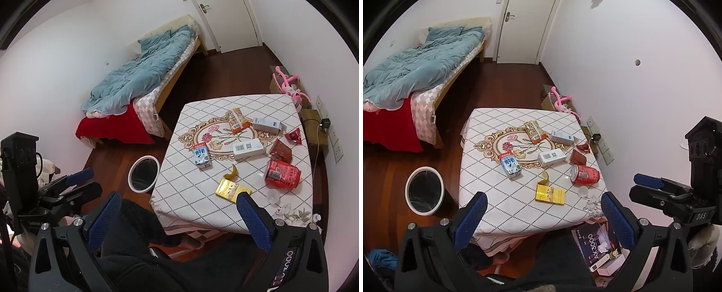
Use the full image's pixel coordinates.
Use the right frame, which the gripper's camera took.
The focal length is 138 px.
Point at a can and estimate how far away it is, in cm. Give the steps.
Location: (585, 174)
Edge pixels: (584, 185), (586, 165)
Apparent size = sqrt((586 - 584)**2 + (185 - 165)**2) = 20 px
Actual size ~ 7.4 cm
Depth = focal length * actual size / apparent size = 138 * 7.4 / 20 = 51.1 cm
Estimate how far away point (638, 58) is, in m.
0.573
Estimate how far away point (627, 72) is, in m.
0.692
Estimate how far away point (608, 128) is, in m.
0.930
